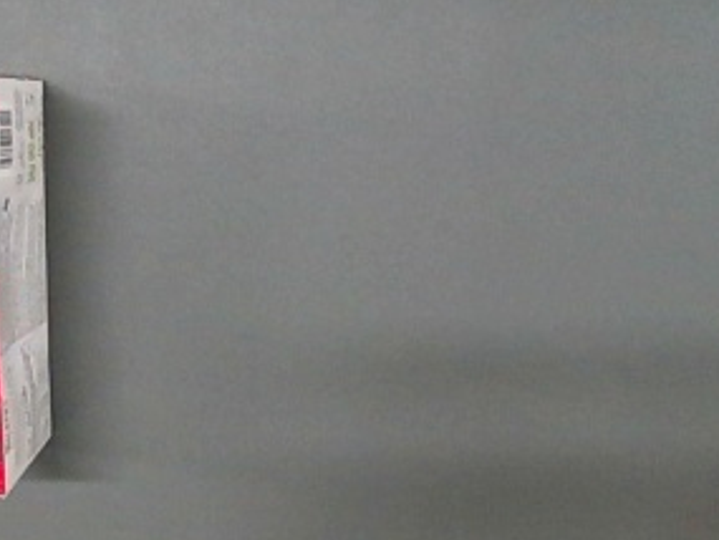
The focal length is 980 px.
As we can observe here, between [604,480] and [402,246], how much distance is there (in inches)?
7.35

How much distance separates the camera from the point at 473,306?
0.561m

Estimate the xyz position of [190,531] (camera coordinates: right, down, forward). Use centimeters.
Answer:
(-10.1, 15.6, 56.9)

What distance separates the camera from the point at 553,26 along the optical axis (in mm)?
537

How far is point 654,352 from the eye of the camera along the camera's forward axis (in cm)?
57.4

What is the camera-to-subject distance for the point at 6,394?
46.1 cm

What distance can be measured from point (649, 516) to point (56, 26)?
44.0cm

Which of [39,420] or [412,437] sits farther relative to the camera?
[412,437]

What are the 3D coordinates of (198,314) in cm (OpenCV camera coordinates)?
(-9.2, 2.5, 54.7)

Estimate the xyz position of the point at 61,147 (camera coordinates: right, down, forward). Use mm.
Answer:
(-162, -66, 523)

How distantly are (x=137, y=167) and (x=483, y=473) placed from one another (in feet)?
0.873

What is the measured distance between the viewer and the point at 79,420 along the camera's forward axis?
0.552 m

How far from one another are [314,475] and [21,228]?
8.69 inches

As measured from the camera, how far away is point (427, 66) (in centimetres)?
53.5

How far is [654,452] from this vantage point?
1.923 ft

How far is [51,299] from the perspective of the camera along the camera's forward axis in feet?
1.762

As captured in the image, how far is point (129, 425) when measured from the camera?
55.5 cm

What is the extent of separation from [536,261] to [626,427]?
0.376ft

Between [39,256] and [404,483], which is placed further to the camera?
[404,483]

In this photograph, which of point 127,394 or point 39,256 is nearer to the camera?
point 39,256

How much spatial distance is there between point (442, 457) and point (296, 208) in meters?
0.170
